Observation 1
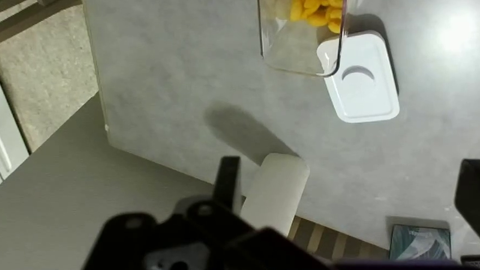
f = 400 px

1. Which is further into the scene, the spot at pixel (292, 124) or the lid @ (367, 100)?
The spot at pixel (292, 124)
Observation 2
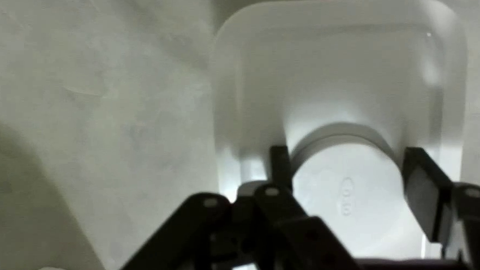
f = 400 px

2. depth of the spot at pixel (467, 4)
Approx. 320 mm
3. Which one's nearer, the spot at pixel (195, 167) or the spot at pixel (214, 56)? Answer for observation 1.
The spot at pixel (214, 56)
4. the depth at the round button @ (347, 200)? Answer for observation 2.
Approx. 164 mm
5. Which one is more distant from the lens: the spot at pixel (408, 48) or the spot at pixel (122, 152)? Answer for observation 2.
The spot at pixel (122, 152)
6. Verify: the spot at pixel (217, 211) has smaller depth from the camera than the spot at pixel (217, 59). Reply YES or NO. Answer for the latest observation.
YES
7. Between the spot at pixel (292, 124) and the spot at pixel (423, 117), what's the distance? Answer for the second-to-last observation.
Approx. 248 mm
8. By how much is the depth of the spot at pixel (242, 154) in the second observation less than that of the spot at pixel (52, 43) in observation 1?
1737 mm
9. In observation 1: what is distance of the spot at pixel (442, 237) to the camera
Approx. 811 mm
